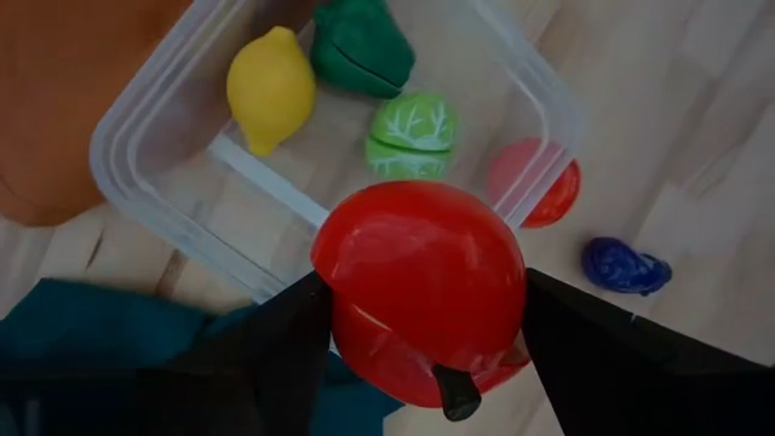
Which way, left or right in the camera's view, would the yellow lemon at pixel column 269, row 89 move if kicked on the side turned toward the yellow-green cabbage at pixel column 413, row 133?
left
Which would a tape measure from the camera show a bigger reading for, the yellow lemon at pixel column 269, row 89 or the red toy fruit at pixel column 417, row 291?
the yellow lemon
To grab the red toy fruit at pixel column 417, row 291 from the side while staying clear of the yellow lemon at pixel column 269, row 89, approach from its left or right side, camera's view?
right
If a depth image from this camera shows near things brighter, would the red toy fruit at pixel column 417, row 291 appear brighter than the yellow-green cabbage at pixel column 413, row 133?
yes
